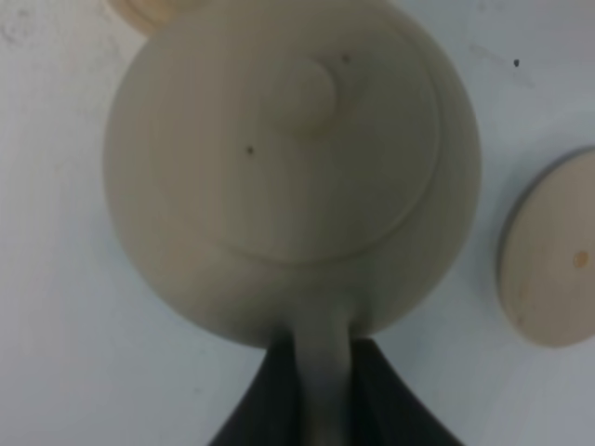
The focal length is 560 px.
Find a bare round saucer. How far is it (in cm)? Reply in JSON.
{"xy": [553, 252], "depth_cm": 30.1}
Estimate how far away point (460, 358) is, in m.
0.31
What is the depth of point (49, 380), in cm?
23.0
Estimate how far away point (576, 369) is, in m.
0.34
